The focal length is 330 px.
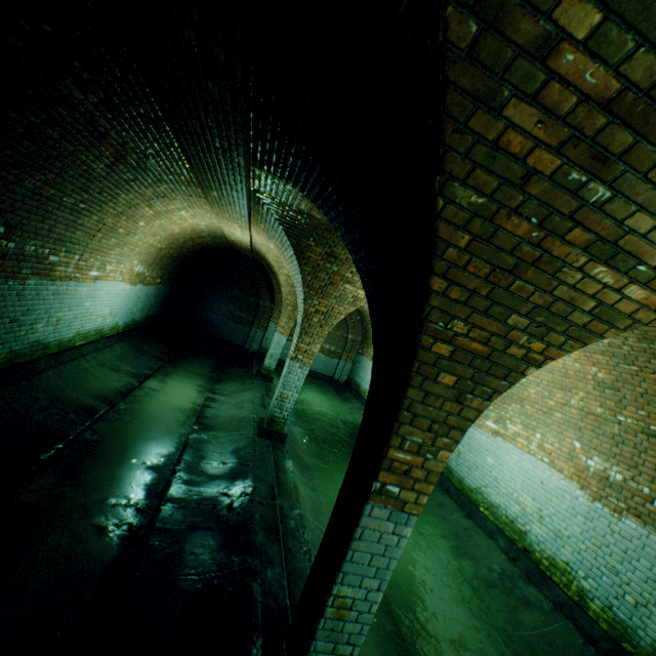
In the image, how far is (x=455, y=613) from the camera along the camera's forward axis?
195 inches

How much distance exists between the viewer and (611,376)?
520cm

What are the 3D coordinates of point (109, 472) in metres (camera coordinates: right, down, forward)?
(-3.38, 2.22, 5.07)

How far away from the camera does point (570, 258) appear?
176 cm

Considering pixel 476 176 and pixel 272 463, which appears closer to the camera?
pixel 476 176

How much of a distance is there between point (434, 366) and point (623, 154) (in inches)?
54.8

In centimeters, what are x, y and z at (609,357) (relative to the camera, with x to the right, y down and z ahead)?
(434, 45, 505)

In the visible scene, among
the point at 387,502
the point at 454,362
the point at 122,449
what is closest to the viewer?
the point at 454,362

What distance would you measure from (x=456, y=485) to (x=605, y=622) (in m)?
3.56

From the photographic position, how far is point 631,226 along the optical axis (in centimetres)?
159

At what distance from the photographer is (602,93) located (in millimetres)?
1199

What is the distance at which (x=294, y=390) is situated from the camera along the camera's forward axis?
7.33 meters

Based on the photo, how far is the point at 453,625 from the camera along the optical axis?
470 cm

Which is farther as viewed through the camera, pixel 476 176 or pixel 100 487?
pixel 100 487

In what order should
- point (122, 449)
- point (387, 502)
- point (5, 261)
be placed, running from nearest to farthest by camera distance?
point (387, 502)
point (5, 261)
point (122, 449)

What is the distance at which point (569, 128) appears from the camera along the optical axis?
1.31m

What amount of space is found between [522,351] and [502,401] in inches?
251

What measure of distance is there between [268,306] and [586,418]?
1344cm

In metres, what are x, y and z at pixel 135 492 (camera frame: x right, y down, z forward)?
(-2.85, 2.44, 4.86)

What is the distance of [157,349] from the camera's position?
1192cm

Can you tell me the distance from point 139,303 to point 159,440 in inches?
243

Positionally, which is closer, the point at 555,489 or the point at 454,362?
the point at 454,362

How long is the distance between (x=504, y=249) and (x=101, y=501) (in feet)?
18.3
